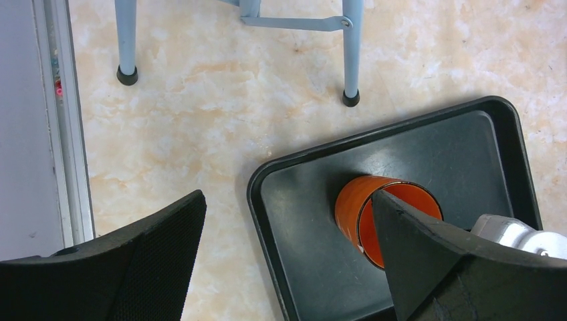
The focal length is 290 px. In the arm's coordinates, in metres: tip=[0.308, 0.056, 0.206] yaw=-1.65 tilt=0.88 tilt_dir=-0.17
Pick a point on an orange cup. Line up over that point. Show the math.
Orange cup: pixel (353, 205)
Spot straight below the gripper: (270, 178)
Gap right in the picture: about 0.080 m
Gap up in the picture: about -0.025 m
Picture right, in the arm's axes = (cos(yaw), sin(yaw)) = (cos(-1.65), sin(-1.65)) = (-0.079, -0.997)
Picture up, in the arm's axes = (-sin(yaw), cos(yaw)) = (0.997, -0.079)
Move = gap right * picture right + gap up * picture up = 0.080 * (-0.079, -0.997) + (-0.025) * (0.997, -0.079) = (-0.031, -0.078) m
Goal = tip + move = (0.308, 0.056) + (-0.031, -0.078) = (0.277, -0.022) m
Length of the move = sqrt((-0.031)^2 + (-0.078)^2) = 0.084 m
Lined up before the move (within 0.02 m)? 0.084 >= 0.02, so no
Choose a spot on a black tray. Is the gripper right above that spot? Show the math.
Black tray: pixel (453, 150)
Spot straight below the gripper: (270, 178)
Gap right in the picture: about 0.233 m
Gap up in the picture: about 0.035 m
Picture right, in the arm's axes = (cos(yaw), sin(yaw)) = (cos(-1.65), sin(-1.65)) = (-0.079, -0.997)
Picture up, in the arm's axes = (-sin(yaw), cos(yaw)) = (0.997, -0.079)
Move = gap right * picture right + gap up * picture up = 0.233 * (-0.079, -0.997) + 0.035 * (0.997, -0.079) = (0.016, -0.235) m
Goal = tip + move = (0.308, 0.056) + (0.016, -0.235) = (0.324, -0.179) m
Length of the move = sqrt(0.016^2 + (-0.235)^2) = 0.236 m
Lined up (within 0.02 m)? 0.236 >= 0.02, so no
